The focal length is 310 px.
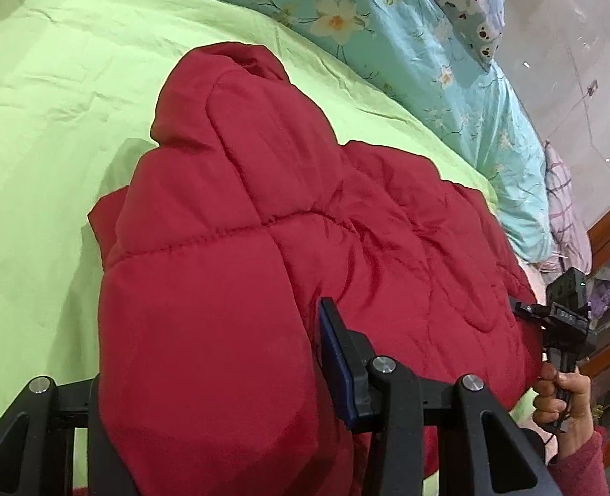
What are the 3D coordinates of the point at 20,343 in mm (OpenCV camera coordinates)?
(-148, 56, 108)

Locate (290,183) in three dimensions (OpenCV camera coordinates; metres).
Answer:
(-0.006, -0.029, 0.139)

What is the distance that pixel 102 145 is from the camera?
20.1 centimetres

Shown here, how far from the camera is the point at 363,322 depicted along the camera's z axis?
0.147 metres

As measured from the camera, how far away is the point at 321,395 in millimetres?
93

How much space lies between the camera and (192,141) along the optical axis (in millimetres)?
115

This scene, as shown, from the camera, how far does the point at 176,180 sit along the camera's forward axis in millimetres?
106

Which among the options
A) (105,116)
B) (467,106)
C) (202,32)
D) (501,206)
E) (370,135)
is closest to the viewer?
(105,116)

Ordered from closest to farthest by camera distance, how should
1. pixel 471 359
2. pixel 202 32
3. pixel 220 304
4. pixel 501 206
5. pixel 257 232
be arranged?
pixel 220 304 < pixel 257 232 < pixel 471 359 < pixel 202 32 < pixel 501 206

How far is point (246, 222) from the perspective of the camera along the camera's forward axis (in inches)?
4.59

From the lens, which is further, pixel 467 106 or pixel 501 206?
pixel 501 206

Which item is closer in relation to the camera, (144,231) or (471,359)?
(144,231)

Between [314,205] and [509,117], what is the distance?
3.242 feet

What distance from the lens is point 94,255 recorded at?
163 mm

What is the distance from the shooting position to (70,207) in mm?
163

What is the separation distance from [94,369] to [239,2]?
1.786 ft

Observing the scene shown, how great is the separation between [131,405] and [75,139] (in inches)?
8.73

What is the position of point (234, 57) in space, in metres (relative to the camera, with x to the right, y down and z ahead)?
(-0.042, -0.122, 0.170)

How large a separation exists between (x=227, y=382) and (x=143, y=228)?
0.059 metres

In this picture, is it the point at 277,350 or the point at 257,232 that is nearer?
the point at 277,350

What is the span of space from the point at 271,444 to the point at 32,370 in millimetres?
136

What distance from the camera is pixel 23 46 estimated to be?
0.554 ft

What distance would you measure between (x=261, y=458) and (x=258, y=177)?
10.3 cm
